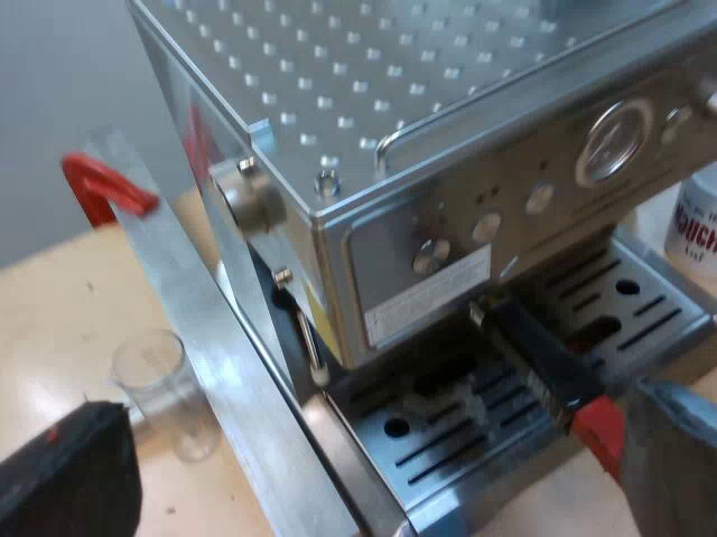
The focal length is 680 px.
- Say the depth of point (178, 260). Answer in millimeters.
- Roughly 630 millimeters.
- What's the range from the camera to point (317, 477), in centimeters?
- I'd estimate 47.6 centimeters.
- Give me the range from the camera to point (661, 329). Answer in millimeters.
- 517 millimeters, roughly.
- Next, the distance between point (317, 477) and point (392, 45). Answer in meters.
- Roughly 0.297 meters in a straight line.
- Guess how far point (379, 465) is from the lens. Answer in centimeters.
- The depth is 47.0 centimeters.
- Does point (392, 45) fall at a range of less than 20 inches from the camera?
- Yes.
